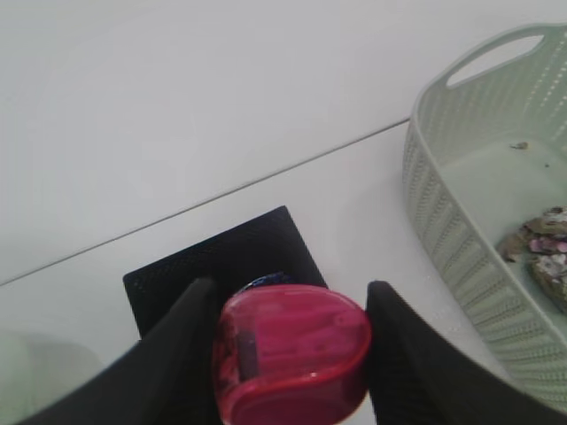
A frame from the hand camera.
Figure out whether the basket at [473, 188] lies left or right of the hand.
Right.

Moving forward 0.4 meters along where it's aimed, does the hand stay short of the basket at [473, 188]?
No.

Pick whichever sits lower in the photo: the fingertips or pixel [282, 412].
Pixel [282, 412].

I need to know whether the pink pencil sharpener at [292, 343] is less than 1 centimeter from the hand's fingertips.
No.

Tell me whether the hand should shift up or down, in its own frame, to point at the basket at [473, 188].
Down.

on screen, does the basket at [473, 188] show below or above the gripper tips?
Above.

